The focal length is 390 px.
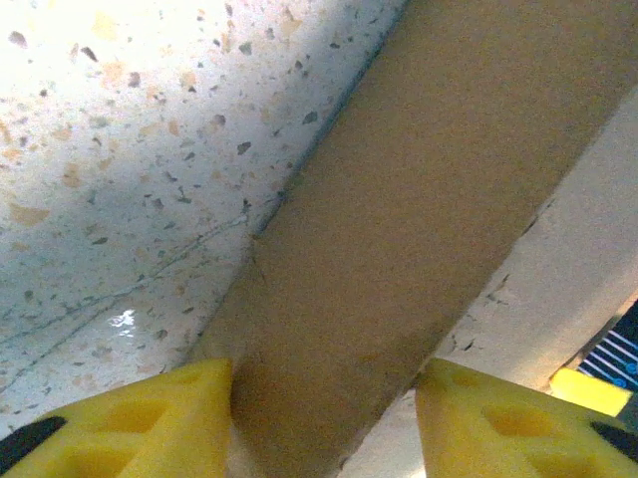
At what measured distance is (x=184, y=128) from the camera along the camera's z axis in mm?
77

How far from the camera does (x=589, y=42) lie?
6.1cm

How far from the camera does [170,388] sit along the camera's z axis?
0.074 meters

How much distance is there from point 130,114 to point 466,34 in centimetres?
6.4

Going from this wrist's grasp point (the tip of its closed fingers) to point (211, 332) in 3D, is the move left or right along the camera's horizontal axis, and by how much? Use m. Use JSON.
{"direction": "left", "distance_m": 0.030}

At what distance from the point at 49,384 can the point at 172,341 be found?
2.8 cm

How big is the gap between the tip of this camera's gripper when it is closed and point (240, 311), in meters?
0.027

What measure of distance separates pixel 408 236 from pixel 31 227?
6.9cm

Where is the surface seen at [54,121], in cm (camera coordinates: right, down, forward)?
(-4.4, -1.9, 6.4)

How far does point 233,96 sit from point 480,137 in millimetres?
49

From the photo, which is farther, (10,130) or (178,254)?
(178,254)

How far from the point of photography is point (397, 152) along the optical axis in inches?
3.06

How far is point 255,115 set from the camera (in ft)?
0.279

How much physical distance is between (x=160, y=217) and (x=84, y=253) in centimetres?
1.6

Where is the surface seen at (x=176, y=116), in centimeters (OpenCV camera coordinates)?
(-2.8, -2.4, 7.5)

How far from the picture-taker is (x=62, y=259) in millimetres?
76

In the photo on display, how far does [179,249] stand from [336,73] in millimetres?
56

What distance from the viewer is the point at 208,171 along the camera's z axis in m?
0.085

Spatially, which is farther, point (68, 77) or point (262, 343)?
point (262, 343)

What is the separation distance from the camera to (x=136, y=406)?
0.231 ft

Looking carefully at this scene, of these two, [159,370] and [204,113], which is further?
[159,370]

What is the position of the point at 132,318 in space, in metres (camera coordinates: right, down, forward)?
(-0.045, 0.019, 0.093)

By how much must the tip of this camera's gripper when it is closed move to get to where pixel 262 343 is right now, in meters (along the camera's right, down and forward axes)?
(-0.014, -0.010, -0.005)

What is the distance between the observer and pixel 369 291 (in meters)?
0.075

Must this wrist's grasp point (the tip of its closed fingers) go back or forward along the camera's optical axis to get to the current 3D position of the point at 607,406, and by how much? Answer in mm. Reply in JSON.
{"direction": "forward", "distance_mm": 141}
